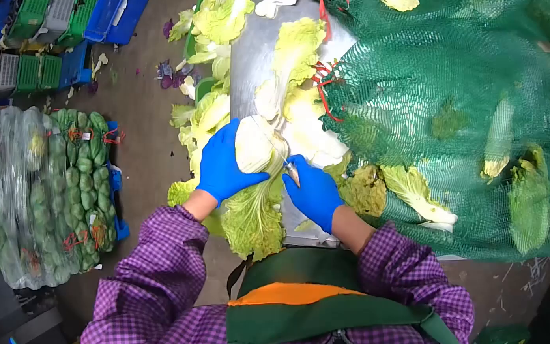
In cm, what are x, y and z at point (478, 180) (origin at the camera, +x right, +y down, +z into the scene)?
(43.5, 1.5, 38.0)

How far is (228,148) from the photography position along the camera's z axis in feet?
1.404

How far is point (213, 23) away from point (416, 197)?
1.946 ft

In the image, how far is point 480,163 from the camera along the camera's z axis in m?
0.370

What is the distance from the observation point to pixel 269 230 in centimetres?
51.9

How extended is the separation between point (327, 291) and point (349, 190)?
0.249 metres

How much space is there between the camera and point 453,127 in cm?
37.3

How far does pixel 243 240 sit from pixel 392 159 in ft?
1.121

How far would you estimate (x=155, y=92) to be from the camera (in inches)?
57.52

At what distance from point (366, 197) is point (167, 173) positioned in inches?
56.06

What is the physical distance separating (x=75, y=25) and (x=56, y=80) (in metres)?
0.742

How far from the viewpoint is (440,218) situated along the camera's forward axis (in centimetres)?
40.6

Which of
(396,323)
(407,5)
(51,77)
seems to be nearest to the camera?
(396,323)

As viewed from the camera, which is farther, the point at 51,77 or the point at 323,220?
the point at 51,77

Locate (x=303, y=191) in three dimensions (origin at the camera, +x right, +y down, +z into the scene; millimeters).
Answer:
(48, 32, 396)

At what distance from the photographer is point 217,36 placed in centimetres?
49.7

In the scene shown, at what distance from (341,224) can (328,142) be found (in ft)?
0.581

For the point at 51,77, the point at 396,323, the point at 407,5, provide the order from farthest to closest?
1. the point at 51,77
2. the point at 407,5
3. the point at 396,323

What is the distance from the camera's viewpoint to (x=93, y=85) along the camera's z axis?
64.26 inches

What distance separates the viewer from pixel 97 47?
1573 mm

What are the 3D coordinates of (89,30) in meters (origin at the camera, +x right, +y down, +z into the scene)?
(-1.426, -1.121, 1.222)

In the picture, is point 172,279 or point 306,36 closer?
point 172,279
